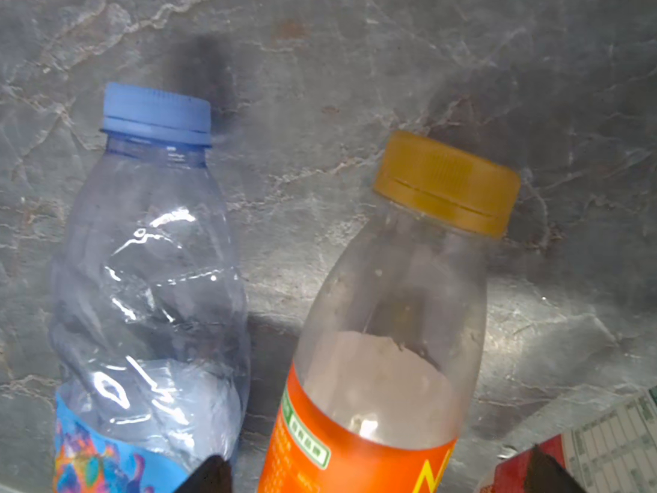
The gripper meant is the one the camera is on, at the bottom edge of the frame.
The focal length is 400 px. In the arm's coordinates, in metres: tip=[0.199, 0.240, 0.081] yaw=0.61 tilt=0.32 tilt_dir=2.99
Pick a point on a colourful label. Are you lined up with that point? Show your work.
Colourful label: pixel (102, 489)
Spot straight below the gripper: (385, 437)
Error right in the image ~ -0.096 m
Error up in the image ~ -0.034 m
Image right, in the arm's axes = (cos(yaw), sin(yaw)) = (cos(0.61), sin(0.61)) = (0.820, 0.573)
Image up, in the arm's axes = (-sin(yaw), cos(yaw)) = (-0.573, 0.820)
Move = error right * image right + error up * image up = -0.096 * (0.820, 0.573) + (-0.034) * (-0.573, 0.820) = (-0.059, -0.083) m
New position = tip + move = (0.199, 0.240) + (-0.059, -0.083) = (0.140, 0.157) m
Distance to move = sqrt((-0.059)**2 + (-0.083)**2) = 0.102 m
Lined up (within 0.02 m)? 0.102 >= 0.02, so no
